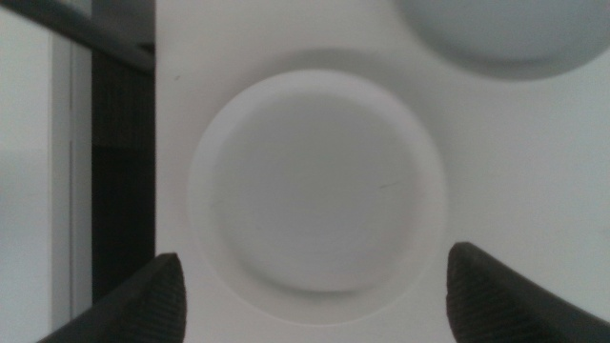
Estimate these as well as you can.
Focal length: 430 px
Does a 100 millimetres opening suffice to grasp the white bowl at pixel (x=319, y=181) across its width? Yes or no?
No.
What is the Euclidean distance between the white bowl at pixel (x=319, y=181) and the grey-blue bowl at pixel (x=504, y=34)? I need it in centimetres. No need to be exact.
Just about 18 centimetres.
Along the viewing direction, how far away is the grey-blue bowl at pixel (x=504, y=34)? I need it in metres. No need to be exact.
It's 0.32 metres away.
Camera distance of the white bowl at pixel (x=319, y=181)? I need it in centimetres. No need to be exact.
Looks like 33 centimetres.
